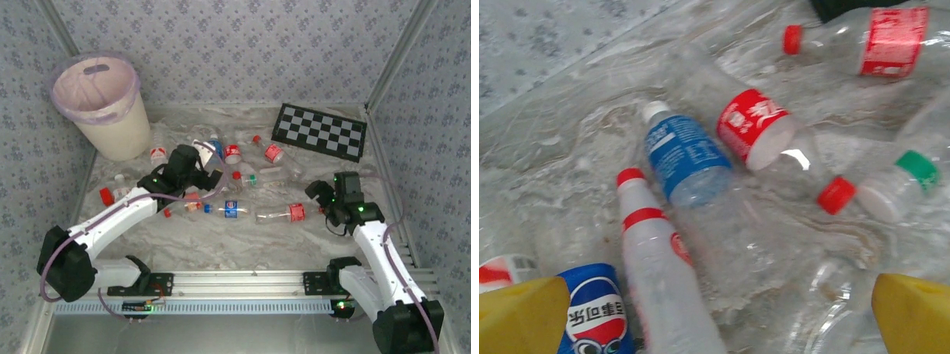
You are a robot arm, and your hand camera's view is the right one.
**Question:** Tell me if the surface at (x=931, y=350) is nearer to the camera than 4cm. (yes/no)
**Answer:** no

**Question:** How much further from the camera does the surface at (x=530, y=177) appear to be than the white bottle at (x=661, y=280)?
**Answer:** 14.3cm

**Question:** Depth comparison between the blue-labelled bottle at (x=688, y=157) and the surface at (x=515, y=149): which is farther?
**Answer:** the surface at (x=515, y=149)

**Question:** How far is the surface at (x=518, y=133) from me, looking through this camera?
**Answer:** 41.6cm

**Question:** I'm trying to figure out if the surface at (x=806, y=76) or the surface at (x=712, y=24) is closer to the camera. Which?
**Answer:** the surface at (x=806, y=76)

**Question:** What's the z-distance of the surface at (x=768, y=58) from the camera?
**Answer:** 37.1cm

